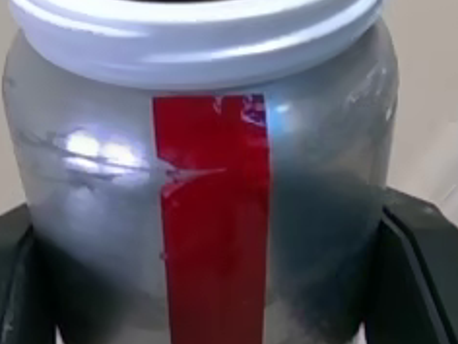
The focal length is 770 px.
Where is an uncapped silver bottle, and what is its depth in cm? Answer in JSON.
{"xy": [198, 206], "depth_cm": 8.2}
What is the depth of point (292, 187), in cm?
8.2
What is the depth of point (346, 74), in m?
0.081
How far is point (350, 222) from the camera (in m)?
0.090
